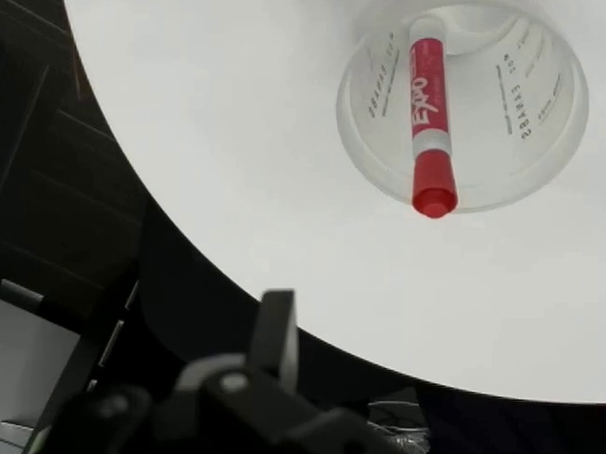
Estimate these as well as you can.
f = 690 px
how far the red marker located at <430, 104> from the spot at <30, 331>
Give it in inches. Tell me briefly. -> 58 inches or so.
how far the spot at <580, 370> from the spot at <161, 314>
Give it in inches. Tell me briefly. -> 24 inches or so.
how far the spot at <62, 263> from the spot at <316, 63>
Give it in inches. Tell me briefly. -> 52 inches or so.
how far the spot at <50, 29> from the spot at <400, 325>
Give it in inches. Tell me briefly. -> 34 inches or so.
